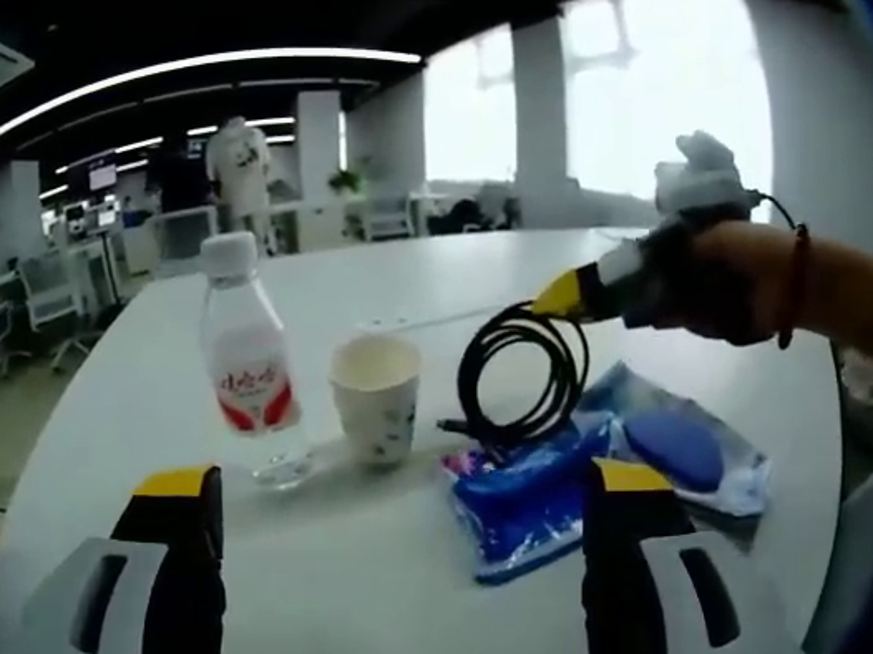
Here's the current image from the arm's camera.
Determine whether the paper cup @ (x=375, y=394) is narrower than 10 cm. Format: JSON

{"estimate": true}

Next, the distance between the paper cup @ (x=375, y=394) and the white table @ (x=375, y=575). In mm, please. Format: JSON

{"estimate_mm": 112}

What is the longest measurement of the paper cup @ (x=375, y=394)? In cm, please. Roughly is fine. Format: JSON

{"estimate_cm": 10}

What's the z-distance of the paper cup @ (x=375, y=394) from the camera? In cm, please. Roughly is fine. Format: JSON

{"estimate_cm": 21}

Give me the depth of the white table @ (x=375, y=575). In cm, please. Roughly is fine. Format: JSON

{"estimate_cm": 17}

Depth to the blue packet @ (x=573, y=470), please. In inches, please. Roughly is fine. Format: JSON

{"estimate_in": 8}

